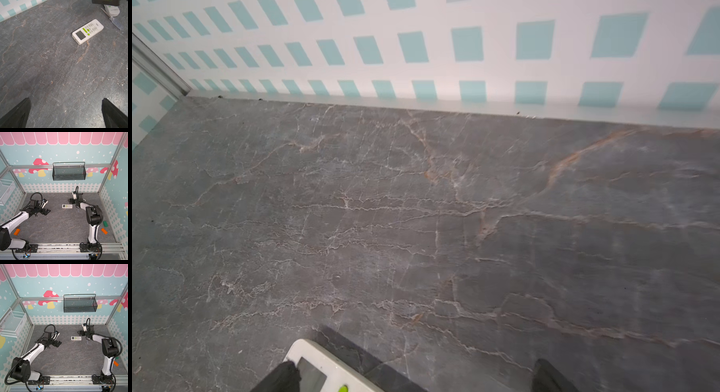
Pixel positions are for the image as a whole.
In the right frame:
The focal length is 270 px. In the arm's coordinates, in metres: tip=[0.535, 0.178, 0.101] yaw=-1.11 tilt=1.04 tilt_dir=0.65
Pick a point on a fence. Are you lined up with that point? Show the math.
Fence: at (452, 41)
Where the gripper would land if lowered straight down: (455, 388)
Gap right in the image ≈ 0.029 m
Gap up in the image ≈ 0.275 m
Image right, in the arm's axes = (cos(yaw), sin(yaw)) = (cos(-1.11), sin(-1.11)) = (0.445, -0.896)
Image up, in the arm's axes = (-sin(yaw), cos(yaw)) = (0.896, 0.445)
Move = gap right × image right + gap up × image up = 0.029 × (0.445, -0.896) + 0.275 × (0.896, 0.445) = (0.259, 0.096) m
Target = tip + move = (0.535, 0.178) + (0.259, 0.096) = (0.794, 0.274) m
Length of the move = √(0.259² + 0.096²) = 0.276 m
Lined up (within 0.02 m)? 0.276 ≥ 0.02, so no
